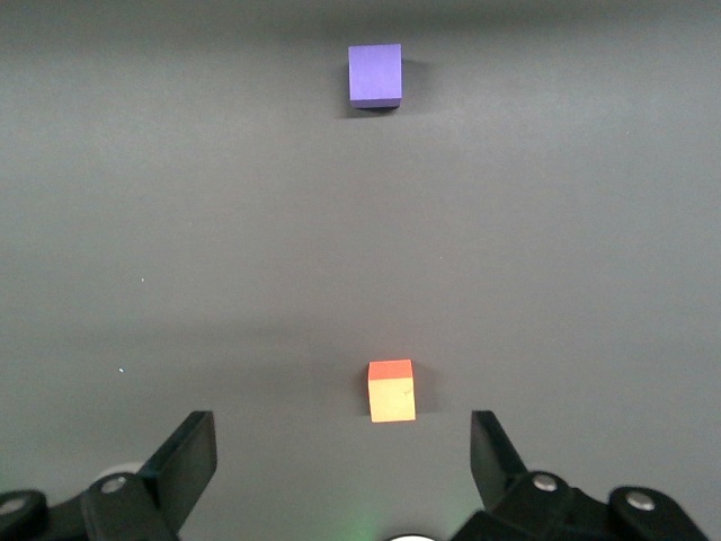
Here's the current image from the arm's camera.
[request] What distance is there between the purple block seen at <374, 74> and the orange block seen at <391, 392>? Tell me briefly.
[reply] Around 40.5 centimetres, point to point.
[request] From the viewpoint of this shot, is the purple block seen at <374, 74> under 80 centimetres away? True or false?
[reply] true
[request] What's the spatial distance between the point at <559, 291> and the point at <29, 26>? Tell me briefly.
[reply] 79.9 centimetres
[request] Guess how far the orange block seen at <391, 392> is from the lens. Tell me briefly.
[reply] I'd say 59.1 centimetres.
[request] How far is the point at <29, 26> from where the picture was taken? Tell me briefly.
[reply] That's 57.2 centimetres.
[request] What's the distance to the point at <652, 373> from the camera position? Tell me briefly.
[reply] I'd say 63.0 centimetres.
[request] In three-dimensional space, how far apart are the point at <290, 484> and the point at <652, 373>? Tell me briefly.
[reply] Just about 57.6 centimetres.
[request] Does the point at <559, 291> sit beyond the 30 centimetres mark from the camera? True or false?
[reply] true
